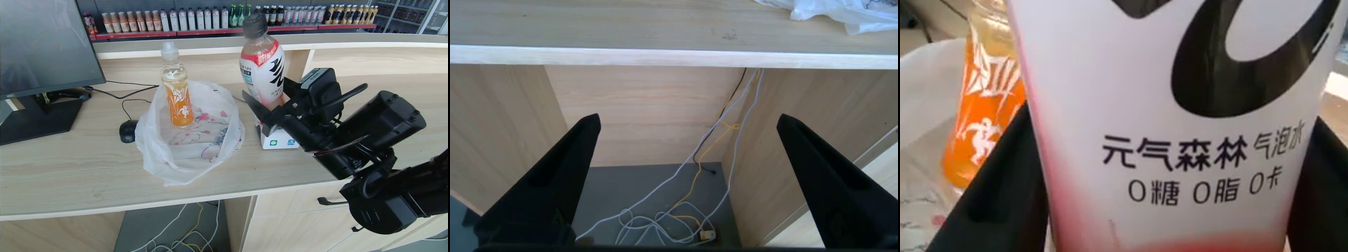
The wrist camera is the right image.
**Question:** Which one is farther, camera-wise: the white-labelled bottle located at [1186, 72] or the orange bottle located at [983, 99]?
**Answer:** The orange bottle

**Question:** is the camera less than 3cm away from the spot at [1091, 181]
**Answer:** No

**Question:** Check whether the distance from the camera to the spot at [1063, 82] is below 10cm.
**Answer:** Yes

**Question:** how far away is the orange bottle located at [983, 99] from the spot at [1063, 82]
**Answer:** 27.0cm

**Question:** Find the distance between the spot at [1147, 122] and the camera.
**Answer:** 6.4cm

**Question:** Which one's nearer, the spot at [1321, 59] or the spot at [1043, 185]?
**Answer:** The spot at [1321, 59]

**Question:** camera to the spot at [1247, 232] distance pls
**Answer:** 8.0cm

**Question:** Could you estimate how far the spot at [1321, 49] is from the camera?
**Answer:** 6.3cm

